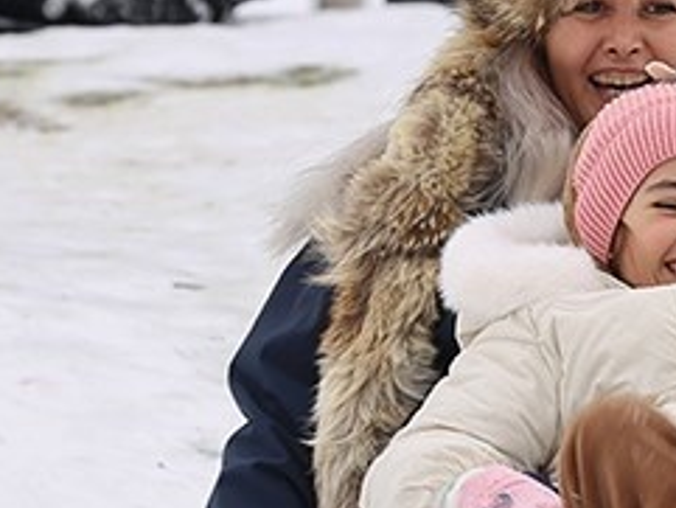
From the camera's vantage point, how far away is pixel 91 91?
51.4 feet

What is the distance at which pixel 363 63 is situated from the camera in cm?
1582

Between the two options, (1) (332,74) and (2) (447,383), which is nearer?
(2) (447,383)

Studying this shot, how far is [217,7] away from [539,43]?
35.1 feet

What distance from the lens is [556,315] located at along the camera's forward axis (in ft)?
21.2

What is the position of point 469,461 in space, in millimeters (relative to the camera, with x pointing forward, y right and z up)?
(6285, 112, -176)

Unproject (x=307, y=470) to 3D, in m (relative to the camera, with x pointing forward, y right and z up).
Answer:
(7.13, -0.03, -0.21)

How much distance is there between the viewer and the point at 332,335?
22.9 ft

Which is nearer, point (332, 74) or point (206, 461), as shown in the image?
point (206, 461)

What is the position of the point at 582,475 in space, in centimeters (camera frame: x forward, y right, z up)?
(585, 19, -17)

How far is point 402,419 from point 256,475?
0.36 metres

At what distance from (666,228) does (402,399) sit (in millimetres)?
346

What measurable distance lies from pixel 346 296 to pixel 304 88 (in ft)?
27.6

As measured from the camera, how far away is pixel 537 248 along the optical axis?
6.66 meters

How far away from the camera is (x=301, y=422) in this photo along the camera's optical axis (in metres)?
7.17

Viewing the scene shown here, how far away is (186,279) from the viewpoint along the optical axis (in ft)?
38.9

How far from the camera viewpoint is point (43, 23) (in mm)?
17799

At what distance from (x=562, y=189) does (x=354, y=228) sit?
200mm

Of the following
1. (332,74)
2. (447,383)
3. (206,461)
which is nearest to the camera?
(447,383)

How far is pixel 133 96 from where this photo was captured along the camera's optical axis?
15.5 m

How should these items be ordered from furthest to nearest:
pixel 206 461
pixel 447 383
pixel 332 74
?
pixel 332 74 → pixel 206 461 → pixel 447 383

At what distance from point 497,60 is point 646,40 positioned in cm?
16
